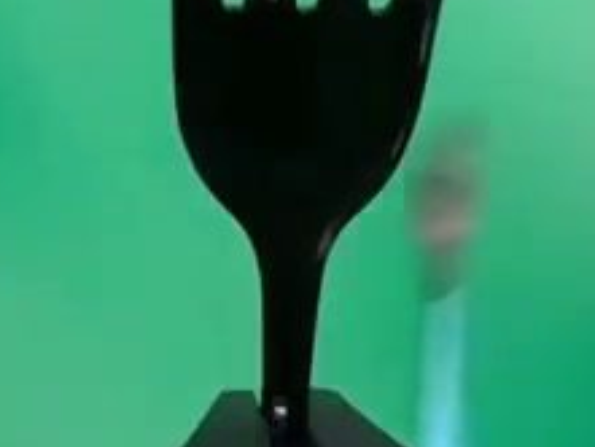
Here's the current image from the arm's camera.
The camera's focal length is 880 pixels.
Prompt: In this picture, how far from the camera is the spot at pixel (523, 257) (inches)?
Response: 14.0

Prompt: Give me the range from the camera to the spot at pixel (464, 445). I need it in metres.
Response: 0.308

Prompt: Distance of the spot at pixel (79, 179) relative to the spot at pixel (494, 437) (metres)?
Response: 0.179

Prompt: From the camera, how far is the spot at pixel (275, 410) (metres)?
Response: 0.097

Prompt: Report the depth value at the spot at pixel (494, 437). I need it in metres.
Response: 0.313

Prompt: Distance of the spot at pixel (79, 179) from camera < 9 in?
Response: No.

